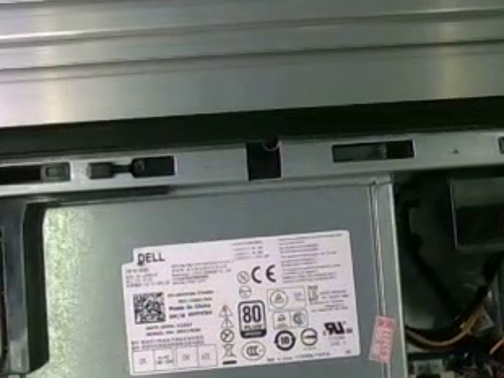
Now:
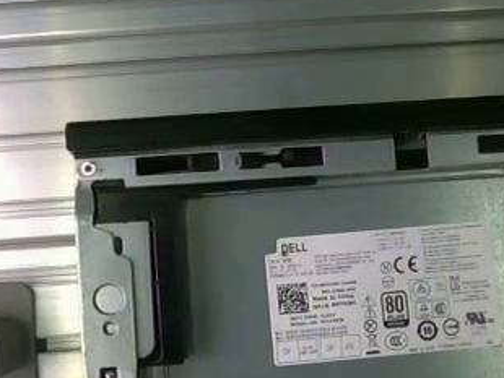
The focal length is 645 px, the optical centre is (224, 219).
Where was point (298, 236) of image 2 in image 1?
[155, 245]
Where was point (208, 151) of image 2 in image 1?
[60, 161]
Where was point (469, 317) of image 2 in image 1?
[327, 327]
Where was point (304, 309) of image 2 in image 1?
[160, 318]
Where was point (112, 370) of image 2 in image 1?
out of view
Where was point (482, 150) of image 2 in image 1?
[336, 159]
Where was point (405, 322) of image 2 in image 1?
[262, 331]
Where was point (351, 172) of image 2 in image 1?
[205, 182]
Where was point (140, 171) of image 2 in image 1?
out of view
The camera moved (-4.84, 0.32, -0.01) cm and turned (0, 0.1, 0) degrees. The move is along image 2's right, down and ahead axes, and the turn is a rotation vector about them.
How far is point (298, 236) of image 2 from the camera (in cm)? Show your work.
Same point in image 1: (155, 245)
Lens distortion: small
With the camera's turn undone = (155, 245) rotated by (0, -0.1, 0) degrees = (154, 245)
Disparity in x = 154 - 298 = -144 px
Pixels from centre = 154 - 224 = -70 px
Depth = (focal length × move right - pixels from centre × move ahead) / disparity = (645 × (-4.84) - (-70) × (-0.01)) / (-144) = (-3121.8 - 0.7) / (-144) = -3122.5 / (-144) = 21.7 cm
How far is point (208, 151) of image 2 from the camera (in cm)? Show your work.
Same point in image 1: (60, 161)
Lens distortion: small
With the camera's turn undone = (60, 161) rotated by (0, -0.1, 0) degrees = (59, 161)
Disparity in x = 59 - 208 = -149 px
Pixels from centre = 59 - 224 = -165 px
Depth = (focal length × move right - pixels from centre × move ahead) / disparity = (645 × (-4.84) - (-165) × (-0.01)) / (-149) = (-3121.8 - 1.65) / (-149) = -3123.45 / (-149) = 21.0 cm
